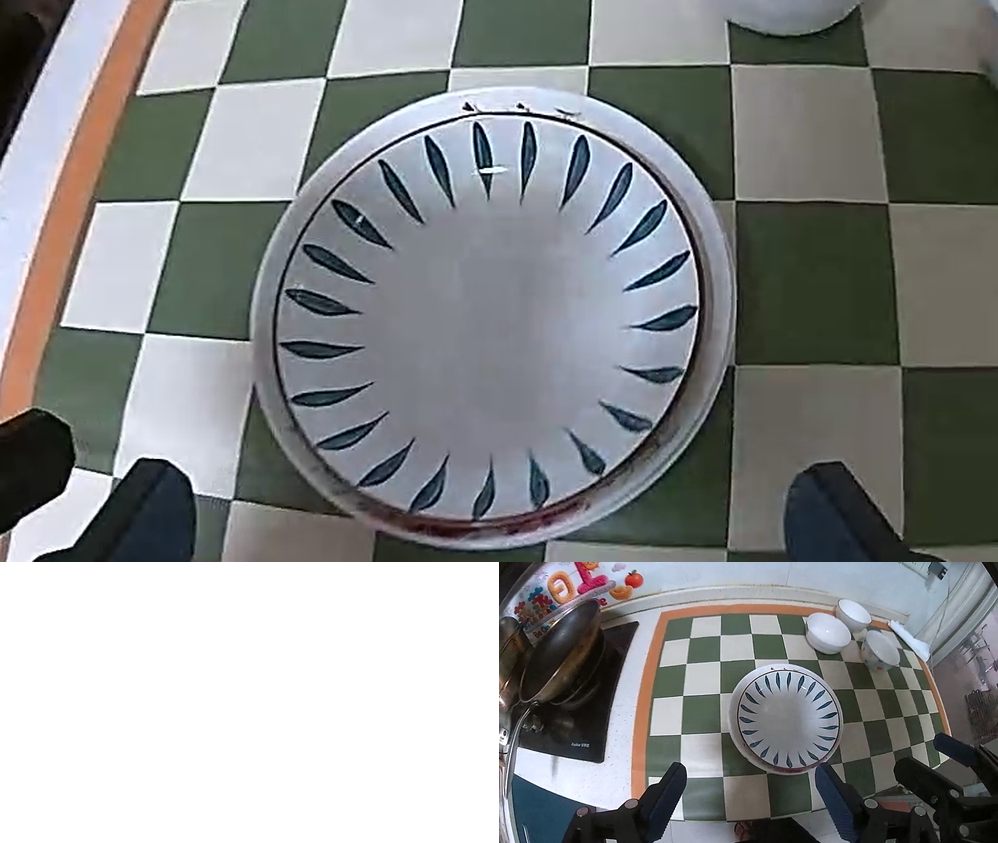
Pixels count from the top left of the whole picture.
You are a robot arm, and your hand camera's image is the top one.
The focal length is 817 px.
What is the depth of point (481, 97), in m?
0.372
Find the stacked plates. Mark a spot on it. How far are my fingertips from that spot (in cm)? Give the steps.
Where the fingertips would meet: pixel (495, 469), depth ~ 12.9 cm
Stacked plates: pixel (494, 308), depth ~ 34.9 cm
Forward = object depth - fingertip depth = 34.9 - 12.9 = 22.0 cm
Right of the fingertips ~ 0.1 cm
Down from the fingertips ~ -0.9 cm
Straight-line distance = sqrt(forward**2 + right**2 + down**2) = sqrt(22.0**2 + 0.1**2 + (-0.9)**2) = 22.0 cm
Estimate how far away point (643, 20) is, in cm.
42.0
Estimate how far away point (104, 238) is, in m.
0.437
